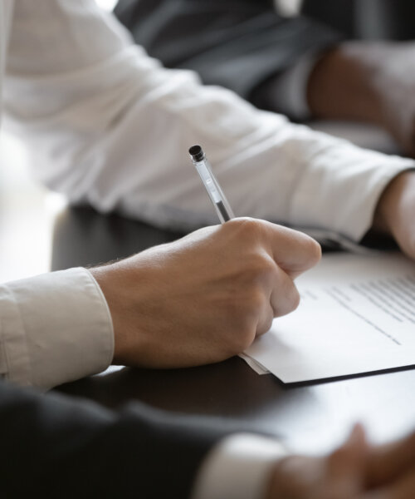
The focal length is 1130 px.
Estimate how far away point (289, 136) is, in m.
0.832
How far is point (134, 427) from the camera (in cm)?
48.6
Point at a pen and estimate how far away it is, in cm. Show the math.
Position in the image: (211, 184)
Opposite edges: (192, 146), (228, 219)
Apparent size = sqrt((228 - 192)^2 + (219 - 146)^2) = 81 px
True size: about 4.8 cm
Distance = focal length * true size / apparent size = 1130 * 4.8 / 81 = 67.0 cm
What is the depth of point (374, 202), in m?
0.774
